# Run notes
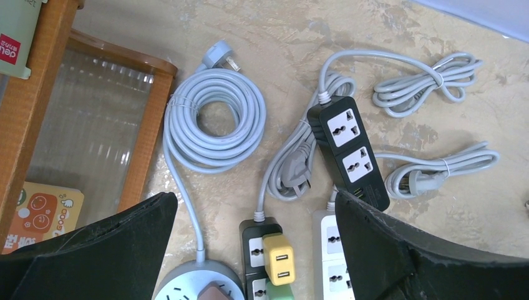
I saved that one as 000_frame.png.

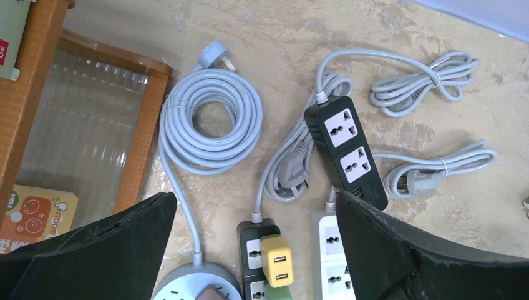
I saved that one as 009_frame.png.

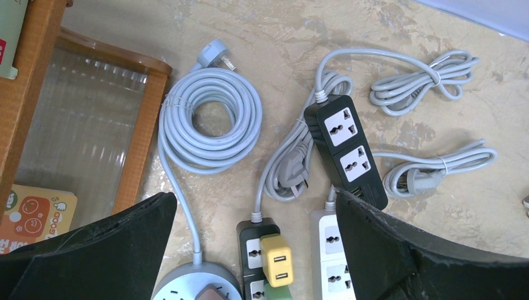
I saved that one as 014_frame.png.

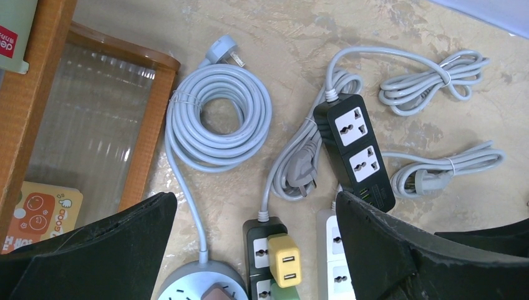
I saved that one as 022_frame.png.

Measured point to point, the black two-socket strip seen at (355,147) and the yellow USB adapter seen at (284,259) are 14.4 centimetres apart.
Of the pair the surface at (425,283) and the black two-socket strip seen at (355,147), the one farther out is the black two-socket strip seen at (355,147).
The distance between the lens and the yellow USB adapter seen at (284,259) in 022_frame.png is 26.5 centimetres.
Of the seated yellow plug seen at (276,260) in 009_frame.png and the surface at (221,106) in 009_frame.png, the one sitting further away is the surface at (221,106) in 009_frame.png.
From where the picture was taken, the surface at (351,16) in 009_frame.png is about 36.8 centimetres away.
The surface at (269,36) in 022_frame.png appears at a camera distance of 33.4 centimetres.
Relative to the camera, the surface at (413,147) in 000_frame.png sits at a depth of 38.9 centimetres.
